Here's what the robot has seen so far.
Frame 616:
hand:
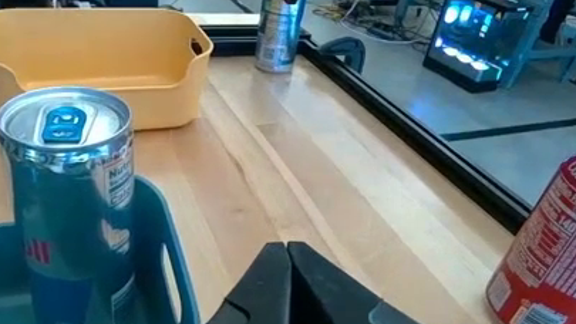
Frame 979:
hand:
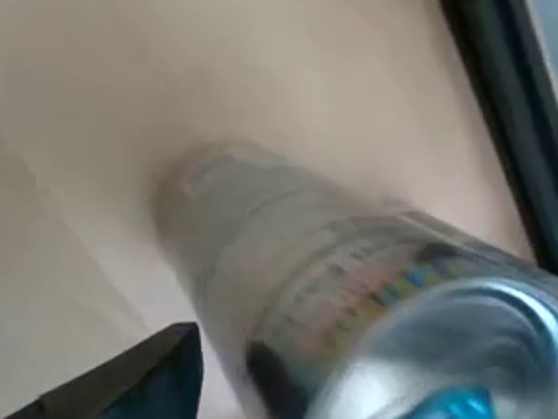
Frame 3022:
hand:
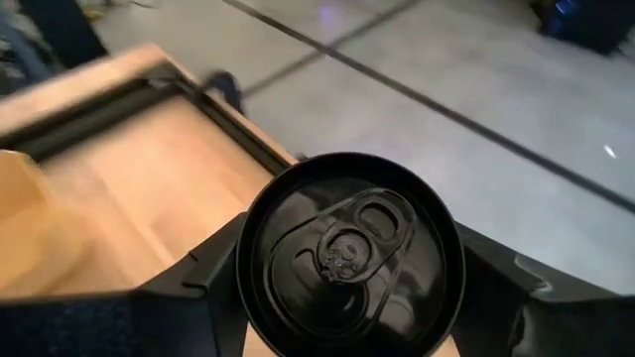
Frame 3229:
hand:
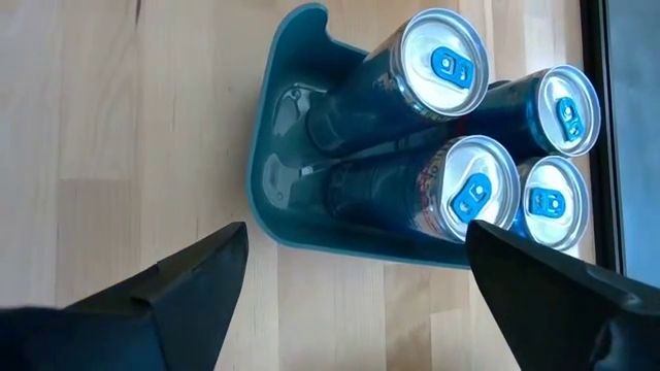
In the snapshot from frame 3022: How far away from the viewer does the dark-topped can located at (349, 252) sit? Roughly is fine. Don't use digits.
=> Eight centimetres.
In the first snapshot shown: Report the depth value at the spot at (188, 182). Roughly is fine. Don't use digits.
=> Thirty-eight centimetres.
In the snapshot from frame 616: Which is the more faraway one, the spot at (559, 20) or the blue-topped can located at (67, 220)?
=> The spot at (559, 20).
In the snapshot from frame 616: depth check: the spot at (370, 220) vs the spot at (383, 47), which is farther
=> The spot at (383, 47).
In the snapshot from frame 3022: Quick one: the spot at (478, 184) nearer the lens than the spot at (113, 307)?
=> No.
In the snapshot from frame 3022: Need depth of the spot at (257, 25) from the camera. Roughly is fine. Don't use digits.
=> Two hundred thirty-eight centimetres.
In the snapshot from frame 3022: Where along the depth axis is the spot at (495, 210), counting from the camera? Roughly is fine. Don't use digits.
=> One hundred thirty-five centimetres.
